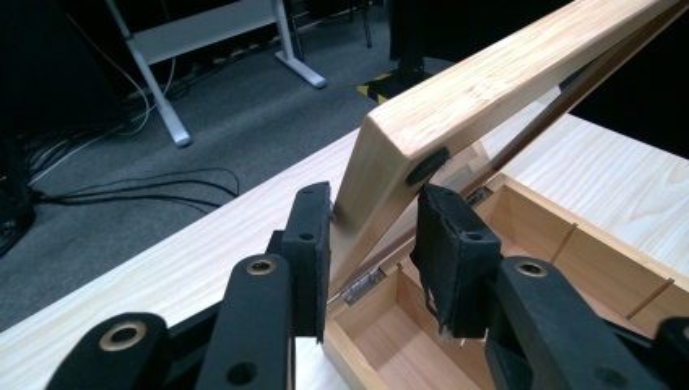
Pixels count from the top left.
**camera to the surface at (311, 60) distance pls
No need to be exact.**
It's about 2.17 meters away.

**How far is the raised lid at (488, 90) from me, looking through this camera? No need to be exact.**
Close to 0.07 meters.

**camera to the surface at (398, 109) distance pls
No need to be exact.**
Roughly 0.07 meters.

**Depth reading at the box at (407, 342)? No need to be exact.**
Maybe 0.31 meters.

